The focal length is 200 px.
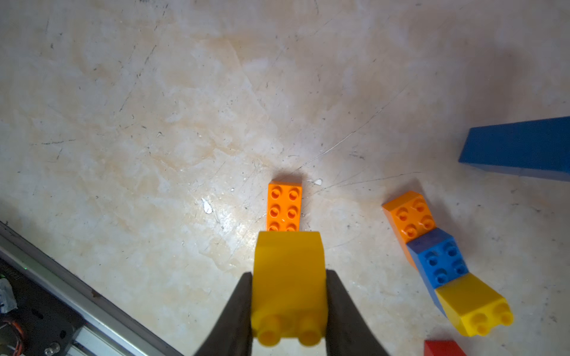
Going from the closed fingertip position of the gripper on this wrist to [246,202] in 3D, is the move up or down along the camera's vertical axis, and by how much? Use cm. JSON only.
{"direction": "up", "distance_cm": 2.4}

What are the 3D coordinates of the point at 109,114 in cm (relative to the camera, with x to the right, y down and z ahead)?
(-18.3, -5.8, 20.5)

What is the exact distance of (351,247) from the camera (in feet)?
0.675

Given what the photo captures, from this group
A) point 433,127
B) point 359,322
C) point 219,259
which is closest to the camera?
point 359,322

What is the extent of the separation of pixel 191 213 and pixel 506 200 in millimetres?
315

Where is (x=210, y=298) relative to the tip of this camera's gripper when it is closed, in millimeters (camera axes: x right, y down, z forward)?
(-85, 76, 124)

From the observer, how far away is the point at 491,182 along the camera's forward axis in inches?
7.59

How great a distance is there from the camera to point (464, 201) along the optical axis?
0.642ft

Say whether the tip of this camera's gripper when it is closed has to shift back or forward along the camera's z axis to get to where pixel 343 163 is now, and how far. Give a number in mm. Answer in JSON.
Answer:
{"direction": "forward", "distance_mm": 102}

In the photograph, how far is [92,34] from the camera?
0.197m

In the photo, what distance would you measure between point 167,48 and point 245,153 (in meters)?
0.121

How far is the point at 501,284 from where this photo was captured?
0.202 metres

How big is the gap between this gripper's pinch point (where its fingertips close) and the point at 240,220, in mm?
124

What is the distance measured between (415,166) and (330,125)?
9.0 centimetres

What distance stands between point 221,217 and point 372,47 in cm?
21.3

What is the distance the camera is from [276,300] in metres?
0.079

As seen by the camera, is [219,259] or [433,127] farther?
[219,259]

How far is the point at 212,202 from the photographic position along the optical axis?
208 mm

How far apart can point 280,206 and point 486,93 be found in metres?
0.214

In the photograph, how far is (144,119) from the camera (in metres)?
0.203

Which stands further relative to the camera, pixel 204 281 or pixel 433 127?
pixel 204 281

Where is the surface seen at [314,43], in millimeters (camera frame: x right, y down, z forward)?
(26, -115, 187)

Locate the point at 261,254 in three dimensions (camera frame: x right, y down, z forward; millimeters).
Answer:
(-11, 33, 88)

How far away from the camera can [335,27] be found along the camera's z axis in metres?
0.185

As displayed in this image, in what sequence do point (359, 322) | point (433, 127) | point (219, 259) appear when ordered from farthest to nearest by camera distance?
point (219, 259), point (433, 127), point (359, 322)

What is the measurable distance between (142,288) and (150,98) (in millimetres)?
193
